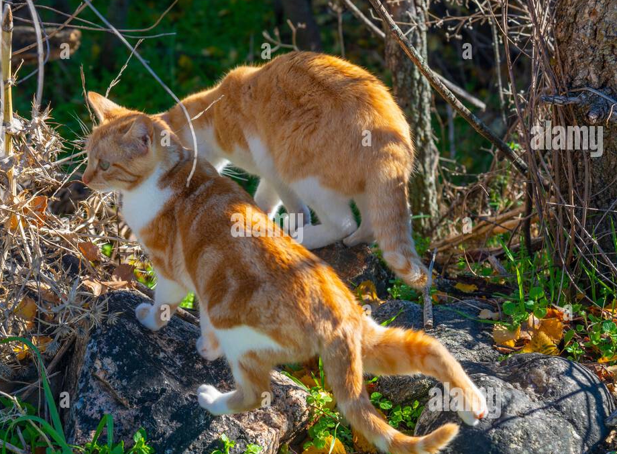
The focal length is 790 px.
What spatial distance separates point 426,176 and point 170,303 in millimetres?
2801

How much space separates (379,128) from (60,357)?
7.69ft

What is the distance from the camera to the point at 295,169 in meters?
5.16

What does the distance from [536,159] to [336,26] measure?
5.64 metres

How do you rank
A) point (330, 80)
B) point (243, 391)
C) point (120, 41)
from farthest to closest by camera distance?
point (120, 41) > point (330, 80) > point (243, 391)

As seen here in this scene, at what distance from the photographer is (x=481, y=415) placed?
3.45 m

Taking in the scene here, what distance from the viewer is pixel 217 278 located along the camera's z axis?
3.72m

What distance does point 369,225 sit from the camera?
17.0ft

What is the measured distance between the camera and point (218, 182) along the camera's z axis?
14.0ft

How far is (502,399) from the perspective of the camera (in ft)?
12.2

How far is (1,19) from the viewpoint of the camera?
2.63 m

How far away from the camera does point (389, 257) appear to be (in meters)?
4.69

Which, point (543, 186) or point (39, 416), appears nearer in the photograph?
point (39, 416)

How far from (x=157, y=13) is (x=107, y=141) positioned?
5.72 metres

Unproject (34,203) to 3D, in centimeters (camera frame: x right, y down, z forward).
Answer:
(-163, -14, 462)

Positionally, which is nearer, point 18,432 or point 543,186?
point 18,432

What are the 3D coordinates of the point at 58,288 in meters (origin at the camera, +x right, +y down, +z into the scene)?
(-1.38, 0.34, 4.26)

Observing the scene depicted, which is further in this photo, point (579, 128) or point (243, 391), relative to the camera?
point (579, 128)

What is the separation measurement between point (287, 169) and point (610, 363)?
2.28 metres

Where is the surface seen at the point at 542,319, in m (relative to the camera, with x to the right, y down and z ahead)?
(1.31, 0.52, 4.48)

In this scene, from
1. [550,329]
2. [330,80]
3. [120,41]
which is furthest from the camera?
[120,41]

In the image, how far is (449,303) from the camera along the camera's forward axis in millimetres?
4890

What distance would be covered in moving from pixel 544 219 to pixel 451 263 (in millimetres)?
1004
